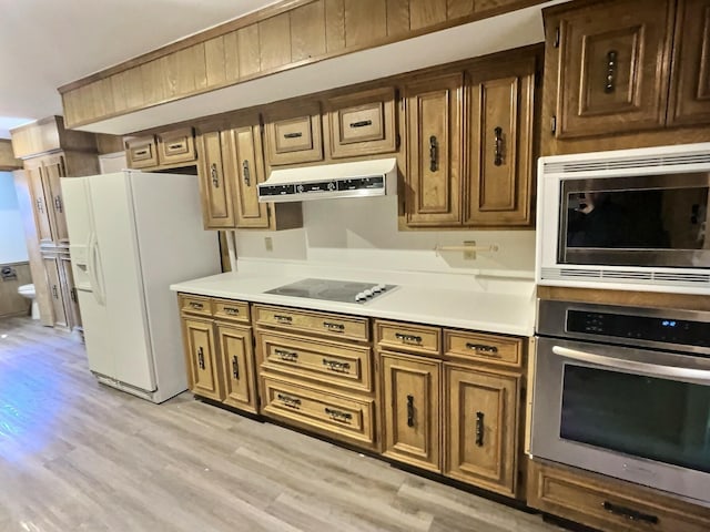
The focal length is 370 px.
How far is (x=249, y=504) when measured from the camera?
6.39 feet

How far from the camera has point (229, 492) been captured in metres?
2.03

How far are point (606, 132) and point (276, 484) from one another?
90.4 inches

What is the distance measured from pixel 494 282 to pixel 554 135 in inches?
39.2

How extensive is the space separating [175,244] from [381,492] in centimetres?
233

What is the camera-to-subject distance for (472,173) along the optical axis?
77.7 inches

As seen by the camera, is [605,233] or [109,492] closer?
[605,233]

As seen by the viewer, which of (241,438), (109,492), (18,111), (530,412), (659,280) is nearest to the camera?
(659,280)

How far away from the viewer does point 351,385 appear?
2.19m

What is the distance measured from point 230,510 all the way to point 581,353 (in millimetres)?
1845

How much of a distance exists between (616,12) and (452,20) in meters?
0.58

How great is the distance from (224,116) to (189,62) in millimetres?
486

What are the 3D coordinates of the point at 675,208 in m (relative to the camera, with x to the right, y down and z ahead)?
(1.12, -0.20, 1.31)

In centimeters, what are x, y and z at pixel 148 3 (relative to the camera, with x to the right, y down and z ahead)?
(-103, -130, 185)

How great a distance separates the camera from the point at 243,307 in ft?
8.34

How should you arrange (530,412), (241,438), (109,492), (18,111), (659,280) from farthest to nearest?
1. (18,111)
2. (241,438)
3. (109,492)
4. (530,412)
5. (659,280)

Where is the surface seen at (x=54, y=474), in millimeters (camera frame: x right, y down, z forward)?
(-1785, 1244, 2221)

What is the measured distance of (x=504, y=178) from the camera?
6.23 feet

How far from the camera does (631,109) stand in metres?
1.33

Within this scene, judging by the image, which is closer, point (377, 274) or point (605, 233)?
point (605, 233)

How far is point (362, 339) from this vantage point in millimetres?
2096

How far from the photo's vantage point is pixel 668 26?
4.14 feet
